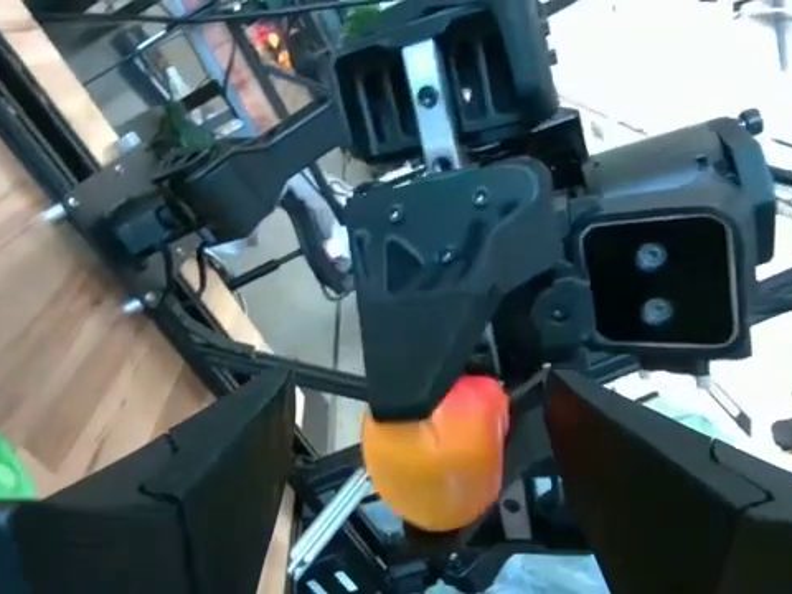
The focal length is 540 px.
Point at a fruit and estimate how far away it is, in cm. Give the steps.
Pixel: (441, 449)
Endpoints: (430, 414), (472, 523)
Apparent size = √((472 - 430)² + (523 - 414)²) = 117 px
Actual size ≈ 2.4 cm
Depth = focal length × actual size / apparent size = 540 × 2.4 / 117 = 11.1 cm
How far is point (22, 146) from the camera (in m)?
0.452
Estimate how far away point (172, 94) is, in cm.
258.1
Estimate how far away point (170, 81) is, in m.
2.561
